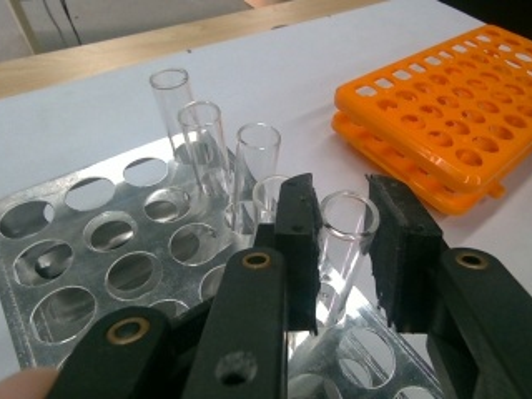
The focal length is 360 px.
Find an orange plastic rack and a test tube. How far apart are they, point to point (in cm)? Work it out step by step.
Orange plastic rack: at (448, 115), depth ~ 25.7 cm
Test tube: at (170, 85), depth ~ 14.2 cm
Offset across the image ~ 15.7 cm
Depth offset = 25.7 - 14.2 = 11.5 cm
Total distance = sqrt(offset across the image**2 + depth offset**2) = sqrt(15.7**2 + 11.5**2) = 19.5 cm
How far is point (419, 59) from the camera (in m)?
0.31
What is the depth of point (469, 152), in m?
0.23
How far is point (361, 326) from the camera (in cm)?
11.0
